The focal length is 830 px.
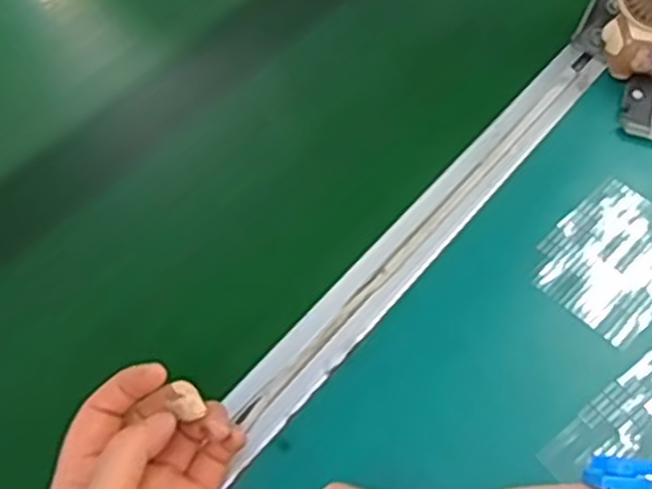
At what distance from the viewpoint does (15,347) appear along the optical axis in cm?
67.3

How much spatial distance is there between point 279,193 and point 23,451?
0.951 feet

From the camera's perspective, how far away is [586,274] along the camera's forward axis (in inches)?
19.90

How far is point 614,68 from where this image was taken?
0.584m

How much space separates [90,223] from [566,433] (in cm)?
45.5

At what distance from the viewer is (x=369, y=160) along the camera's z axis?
0.781 m

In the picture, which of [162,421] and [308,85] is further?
[308,85]

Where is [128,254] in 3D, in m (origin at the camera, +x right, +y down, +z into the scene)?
(-0.160, 0.007, 0.742)

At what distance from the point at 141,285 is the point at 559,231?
1.195ft

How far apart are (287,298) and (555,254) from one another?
0.304m

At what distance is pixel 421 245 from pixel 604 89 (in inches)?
7.88

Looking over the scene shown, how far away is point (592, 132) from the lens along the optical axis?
0.583 metres

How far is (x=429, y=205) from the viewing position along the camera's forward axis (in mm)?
551

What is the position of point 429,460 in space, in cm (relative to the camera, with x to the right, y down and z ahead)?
(5.8, 11.8, 46.0)

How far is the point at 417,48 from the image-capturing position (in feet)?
2.457

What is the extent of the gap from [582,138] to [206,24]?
13.86 inches

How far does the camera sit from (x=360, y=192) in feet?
2.570

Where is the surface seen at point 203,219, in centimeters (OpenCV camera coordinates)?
(-10.3, -2.3, 76.6)

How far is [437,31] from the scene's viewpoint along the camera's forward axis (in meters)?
0.742

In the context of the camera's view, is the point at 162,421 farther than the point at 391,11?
No
